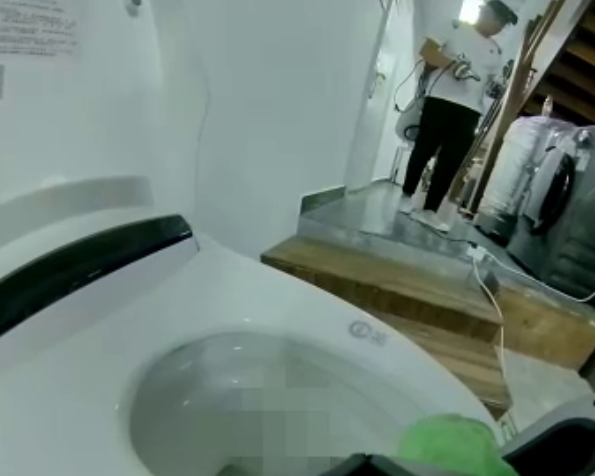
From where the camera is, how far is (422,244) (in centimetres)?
124.7

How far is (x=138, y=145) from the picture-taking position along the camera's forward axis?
38.4 cm

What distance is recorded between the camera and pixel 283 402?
1.191 ft

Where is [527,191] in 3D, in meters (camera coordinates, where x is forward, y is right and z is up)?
(1.556, 1.597, 0.460)

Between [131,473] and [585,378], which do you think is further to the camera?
[585,378]

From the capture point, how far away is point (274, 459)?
341 mm

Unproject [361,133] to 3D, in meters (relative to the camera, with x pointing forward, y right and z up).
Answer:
(2.103, 0.462, 0.836)

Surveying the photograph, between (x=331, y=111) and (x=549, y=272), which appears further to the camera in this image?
(x=331, y=111)

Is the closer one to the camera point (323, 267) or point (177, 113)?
point (177, 113)

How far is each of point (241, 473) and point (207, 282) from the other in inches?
12.34

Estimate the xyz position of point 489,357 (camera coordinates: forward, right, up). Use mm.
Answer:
(739, 700, -402)

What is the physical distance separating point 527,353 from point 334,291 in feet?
3.276

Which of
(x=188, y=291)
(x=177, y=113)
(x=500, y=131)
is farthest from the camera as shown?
(x=500, y=131)

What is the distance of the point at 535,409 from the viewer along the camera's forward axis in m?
0.610

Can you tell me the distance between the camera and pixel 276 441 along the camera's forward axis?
349mm

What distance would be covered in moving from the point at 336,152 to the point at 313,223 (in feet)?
1.886

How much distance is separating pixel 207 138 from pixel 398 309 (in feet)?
2.749

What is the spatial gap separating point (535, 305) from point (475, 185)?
207.1 cm

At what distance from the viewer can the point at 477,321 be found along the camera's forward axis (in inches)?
32.29

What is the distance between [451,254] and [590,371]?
3.292 feet

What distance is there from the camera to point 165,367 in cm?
25.0

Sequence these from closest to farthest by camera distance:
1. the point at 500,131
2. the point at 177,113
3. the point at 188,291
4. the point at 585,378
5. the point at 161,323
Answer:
the point at 161,323
the point at 188,291
the point at 177,113
the point at 585,378
the point at 500,131

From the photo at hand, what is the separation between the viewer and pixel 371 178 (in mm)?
3043
